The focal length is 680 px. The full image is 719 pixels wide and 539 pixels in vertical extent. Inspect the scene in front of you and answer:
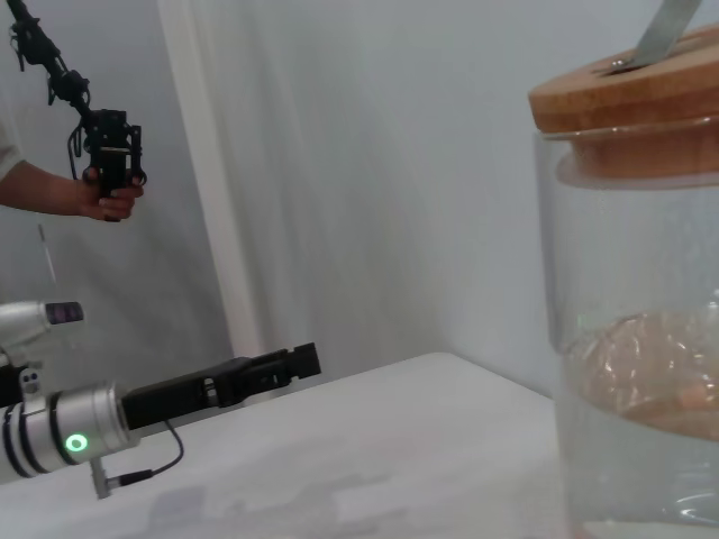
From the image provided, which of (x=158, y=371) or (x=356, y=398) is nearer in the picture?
(x=356, y=398)

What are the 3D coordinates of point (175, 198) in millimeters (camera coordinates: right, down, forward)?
(-430, -165, 1536)

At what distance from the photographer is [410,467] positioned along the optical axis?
26.01 inches

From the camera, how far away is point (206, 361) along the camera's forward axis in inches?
63.82

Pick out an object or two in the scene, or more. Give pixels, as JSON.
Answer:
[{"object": "wooden lid", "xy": [629, 108]}]

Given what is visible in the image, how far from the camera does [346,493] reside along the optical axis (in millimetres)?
634

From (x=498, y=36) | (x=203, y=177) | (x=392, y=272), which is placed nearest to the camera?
(x=498, y=36)

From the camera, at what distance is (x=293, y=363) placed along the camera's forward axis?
0.54 metres

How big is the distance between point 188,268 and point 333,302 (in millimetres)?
506

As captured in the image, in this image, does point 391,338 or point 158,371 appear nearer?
point 391,338

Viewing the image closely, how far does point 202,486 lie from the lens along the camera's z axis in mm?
682

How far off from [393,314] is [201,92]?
0.68 m

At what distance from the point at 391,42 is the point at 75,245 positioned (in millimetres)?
966

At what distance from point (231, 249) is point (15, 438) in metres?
0.99

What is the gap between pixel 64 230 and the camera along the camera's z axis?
151.2cm

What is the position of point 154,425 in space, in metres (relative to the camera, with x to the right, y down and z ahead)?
(-0.166, 0.120, 0.534)

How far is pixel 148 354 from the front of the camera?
159.7cm

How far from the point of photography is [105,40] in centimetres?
145.0
